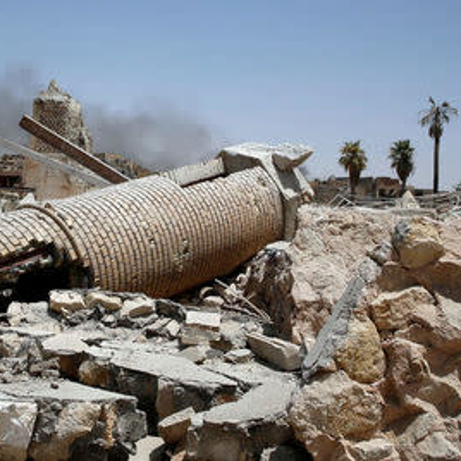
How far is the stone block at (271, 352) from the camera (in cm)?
354.5
